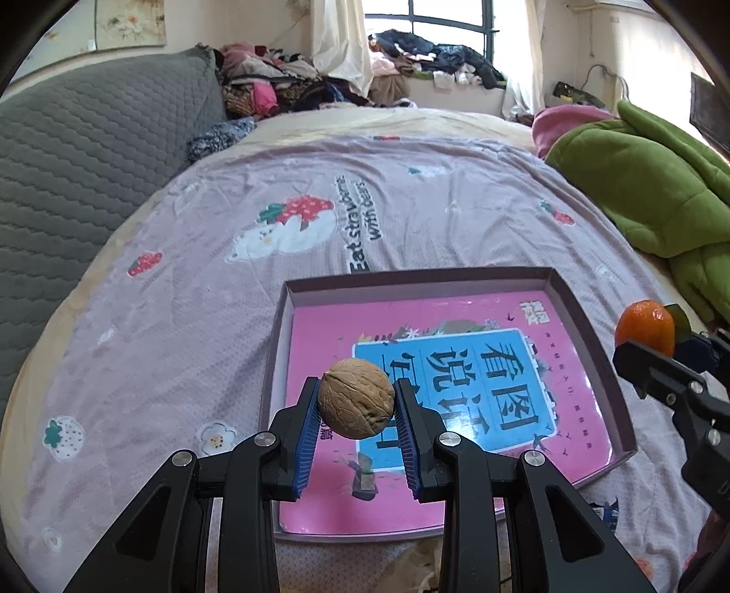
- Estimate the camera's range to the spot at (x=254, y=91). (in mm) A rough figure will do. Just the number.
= 1102
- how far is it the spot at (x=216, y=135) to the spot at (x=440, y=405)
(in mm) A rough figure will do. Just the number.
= 1165
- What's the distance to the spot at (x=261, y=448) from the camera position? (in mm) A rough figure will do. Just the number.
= 73
